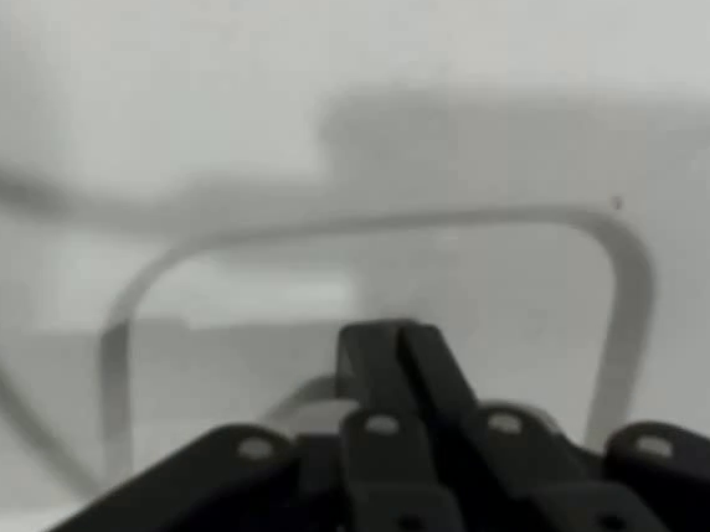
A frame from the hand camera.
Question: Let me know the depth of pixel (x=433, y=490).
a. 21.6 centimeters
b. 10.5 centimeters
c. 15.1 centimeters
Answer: b

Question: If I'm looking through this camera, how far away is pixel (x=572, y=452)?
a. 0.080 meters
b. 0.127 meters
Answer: b

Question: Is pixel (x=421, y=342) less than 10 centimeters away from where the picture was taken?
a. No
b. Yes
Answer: a

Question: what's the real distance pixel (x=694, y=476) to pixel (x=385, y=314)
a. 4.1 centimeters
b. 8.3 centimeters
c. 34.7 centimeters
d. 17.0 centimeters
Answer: b

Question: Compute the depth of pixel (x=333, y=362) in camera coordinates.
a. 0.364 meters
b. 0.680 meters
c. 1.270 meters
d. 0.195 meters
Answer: d

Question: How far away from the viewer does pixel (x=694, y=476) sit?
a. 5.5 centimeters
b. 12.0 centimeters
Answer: b

